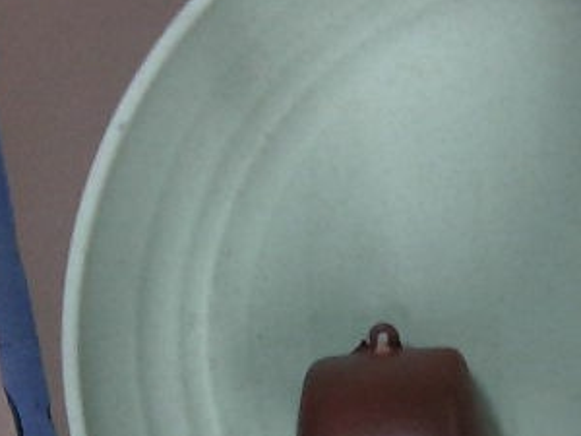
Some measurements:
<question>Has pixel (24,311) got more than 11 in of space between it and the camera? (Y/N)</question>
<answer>N</answer>
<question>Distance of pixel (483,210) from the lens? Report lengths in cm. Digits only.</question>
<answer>18</answer>
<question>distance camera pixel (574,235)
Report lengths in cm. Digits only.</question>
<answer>18</answer>
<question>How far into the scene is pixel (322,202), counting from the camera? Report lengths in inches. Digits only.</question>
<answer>7</answer>
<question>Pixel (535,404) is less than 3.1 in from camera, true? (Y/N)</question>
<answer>N</answer>
